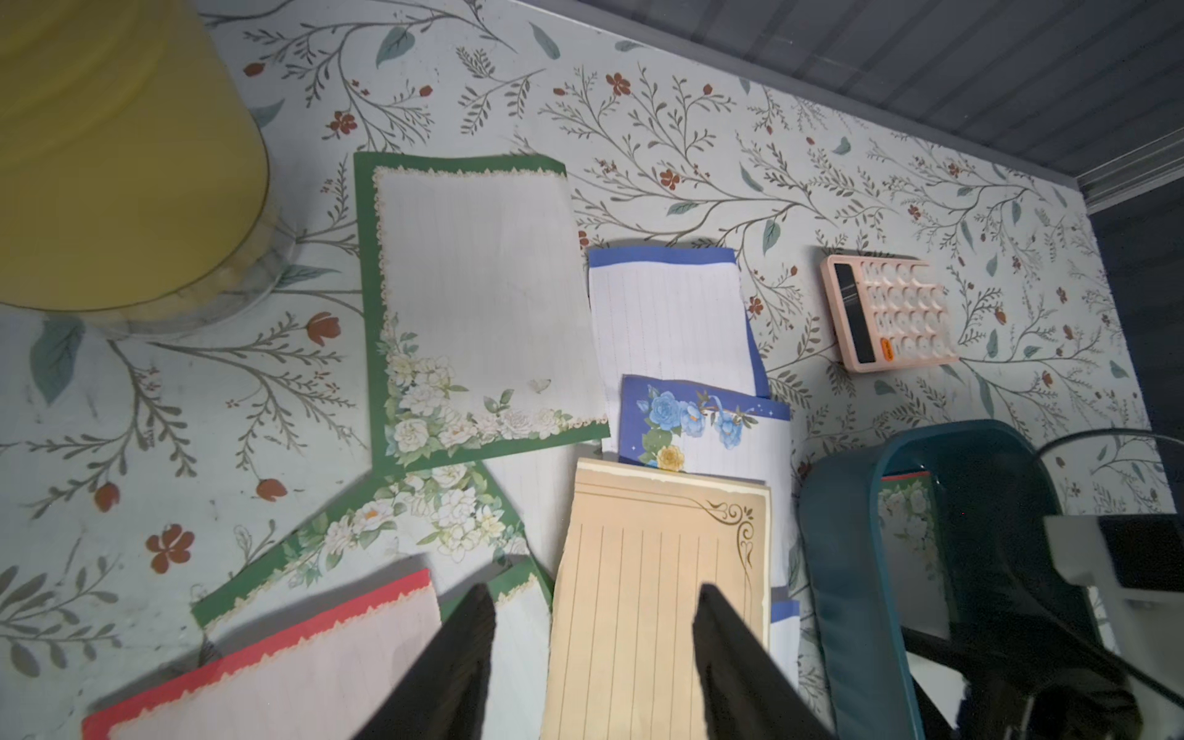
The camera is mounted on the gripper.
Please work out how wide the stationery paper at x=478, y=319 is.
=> Maybe 0.123 metres.
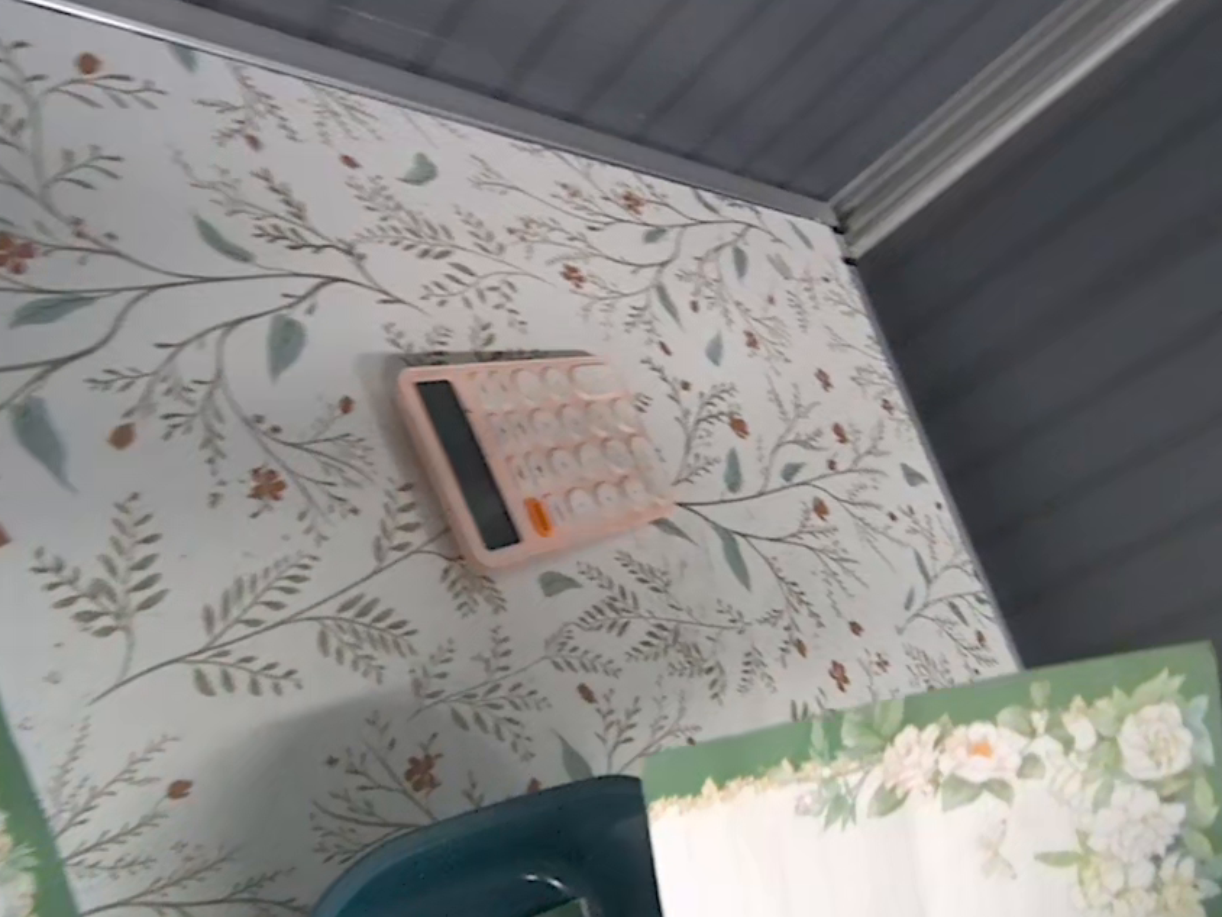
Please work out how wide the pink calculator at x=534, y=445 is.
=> Maybe 0.087 metres.
